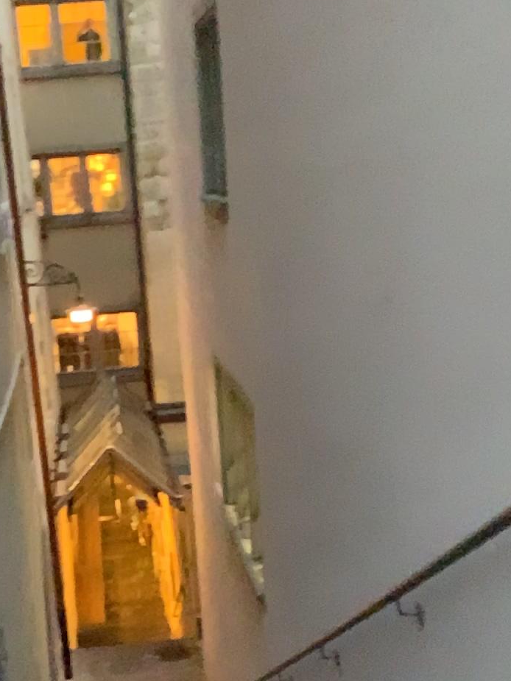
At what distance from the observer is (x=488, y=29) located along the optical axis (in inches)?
112

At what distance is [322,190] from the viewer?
4.51m

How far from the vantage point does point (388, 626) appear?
423 cm

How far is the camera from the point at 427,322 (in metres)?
3.49

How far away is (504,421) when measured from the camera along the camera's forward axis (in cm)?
291

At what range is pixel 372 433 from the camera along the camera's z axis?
4224 millimetres

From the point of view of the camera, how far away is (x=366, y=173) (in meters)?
3.99

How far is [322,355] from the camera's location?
4.76 meters
